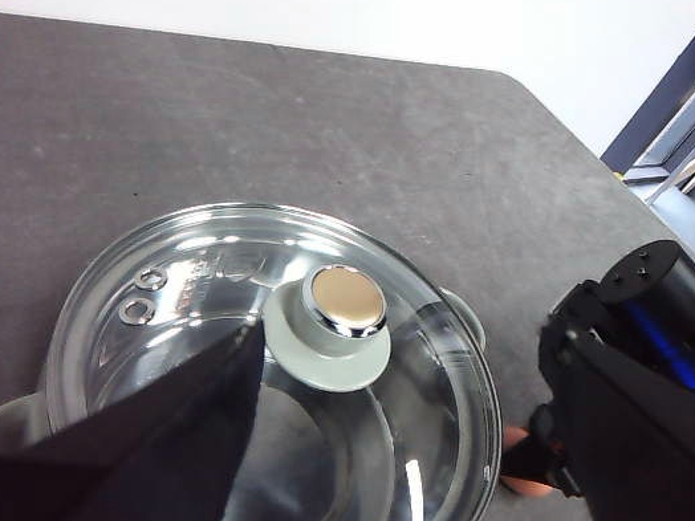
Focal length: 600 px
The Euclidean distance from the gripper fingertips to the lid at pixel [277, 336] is 173 millimeters.
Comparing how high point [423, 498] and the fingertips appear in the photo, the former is lower.
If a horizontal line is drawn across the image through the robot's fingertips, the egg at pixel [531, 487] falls below it.
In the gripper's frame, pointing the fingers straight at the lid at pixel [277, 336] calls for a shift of 62 millimeters left and 85 millimeters down.
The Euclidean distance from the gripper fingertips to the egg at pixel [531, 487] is 404 millimeters.
